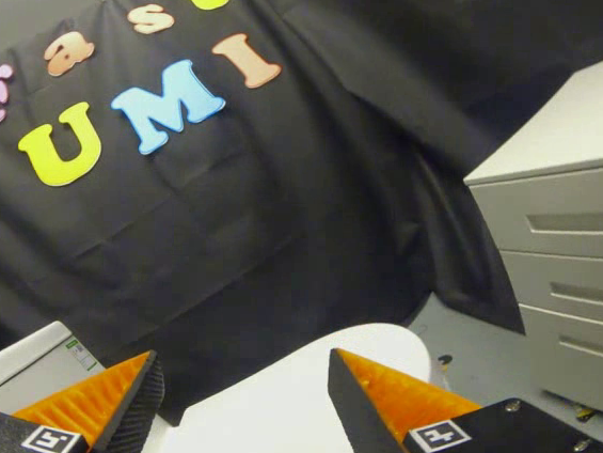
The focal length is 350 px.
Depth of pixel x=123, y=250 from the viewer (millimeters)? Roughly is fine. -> Pixel x=123, y=250 sits about 961 mm away.
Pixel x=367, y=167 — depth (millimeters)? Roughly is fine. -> Approximately 1156 mm.
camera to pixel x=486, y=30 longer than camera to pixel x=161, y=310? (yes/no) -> no
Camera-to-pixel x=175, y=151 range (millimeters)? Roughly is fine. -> It's 1061 mm away.
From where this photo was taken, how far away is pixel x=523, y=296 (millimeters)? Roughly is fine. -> It's 386 mm away.
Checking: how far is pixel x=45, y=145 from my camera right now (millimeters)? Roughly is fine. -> That's 962 mm.
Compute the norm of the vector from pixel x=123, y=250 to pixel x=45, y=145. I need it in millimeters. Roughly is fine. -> Close to 546 mm.
